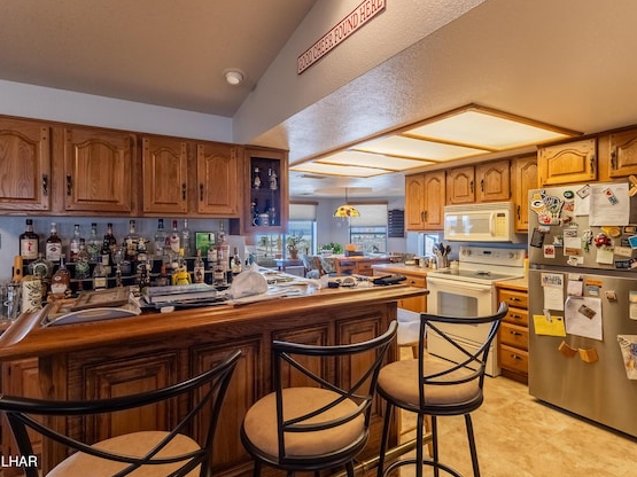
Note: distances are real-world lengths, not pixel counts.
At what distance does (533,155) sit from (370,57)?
8.37ft

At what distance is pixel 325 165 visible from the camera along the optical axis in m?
3.87

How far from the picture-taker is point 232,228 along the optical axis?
3109 mm

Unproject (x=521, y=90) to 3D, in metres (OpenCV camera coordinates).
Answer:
(1.06, -0.77, 1.78)

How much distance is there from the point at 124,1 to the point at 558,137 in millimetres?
3075

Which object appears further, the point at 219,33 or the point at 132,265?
the point at 132,265

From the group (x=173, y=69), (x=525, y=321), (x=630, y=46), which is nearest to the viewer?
(x=630, y=46)

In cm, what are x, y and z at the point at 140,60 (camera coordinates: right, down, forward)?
(-116, -116, 225)

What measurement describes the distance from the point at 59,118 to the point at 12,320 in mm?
1430

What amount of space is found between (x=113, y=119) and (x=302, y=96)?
5.46ft

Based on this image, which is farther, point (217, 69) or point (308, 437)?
point (217, 69)

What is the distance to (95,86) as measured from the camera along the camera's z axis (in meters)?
2.51

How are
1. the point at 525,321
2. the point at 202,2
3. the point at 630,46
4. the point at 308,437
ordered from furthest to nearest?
the point at 525,321 → the point at 202,2 → the point at 630,46 → the point at 308,437

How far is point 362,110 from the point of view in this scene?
2.02 metres

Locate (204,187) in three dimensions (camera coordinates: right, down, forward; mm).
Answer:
(-921, -414, 2801)

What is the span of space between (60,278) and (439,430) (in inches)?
111

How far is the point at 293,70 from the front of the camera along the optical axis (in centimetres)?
212

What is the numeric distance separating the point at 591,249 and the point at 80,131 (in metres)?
3.67

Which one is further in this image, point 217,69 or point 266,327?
point 217,69

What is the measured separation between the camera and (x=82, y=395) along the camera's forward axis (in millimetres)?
1267

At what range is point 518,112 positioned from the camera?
6.99 ft

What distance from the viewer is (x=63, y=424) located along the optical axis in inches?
48.8

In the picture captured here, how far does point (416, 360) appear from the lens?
1.76 metres
